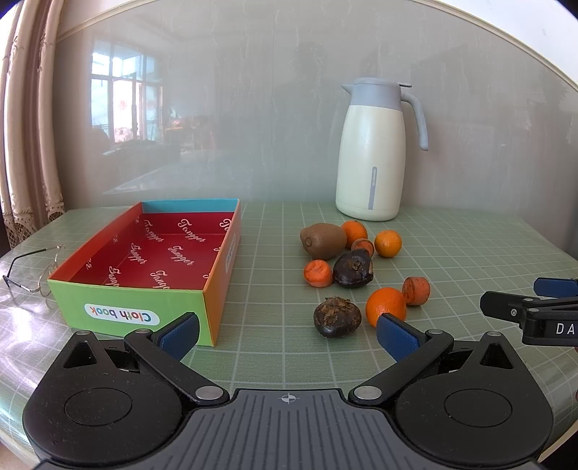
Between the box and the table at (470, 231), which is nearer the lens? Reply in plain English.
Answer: That's the box.
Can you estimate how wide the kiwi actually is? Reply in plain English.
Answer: 6 cm, roughly.
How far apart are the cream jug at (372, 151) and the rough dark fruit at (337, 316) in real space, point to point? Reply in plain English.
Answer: The distance is about 33 cm.
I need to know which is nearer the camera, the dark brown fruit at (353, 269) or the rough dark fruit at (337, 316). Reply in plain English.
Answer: The rough dark fruit is in front.
